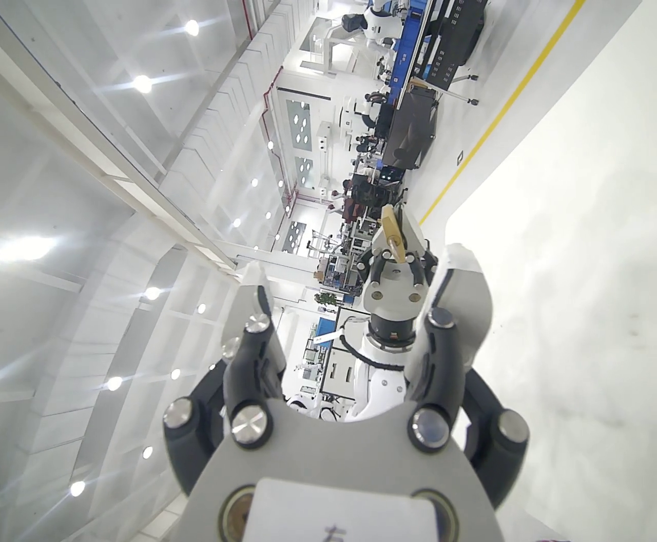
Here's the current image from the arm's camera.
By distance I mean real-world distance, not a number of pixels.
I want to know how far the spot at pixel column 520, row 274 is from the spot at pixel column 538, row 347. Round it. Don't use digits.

twelve centimetres

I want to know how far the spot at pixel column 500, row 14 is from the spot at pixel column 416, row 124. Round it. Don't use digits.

one hundred forty-nine centimetres

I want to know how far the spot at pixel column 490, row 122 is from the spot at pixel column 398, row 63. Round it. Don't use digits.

one hundred one centimetres

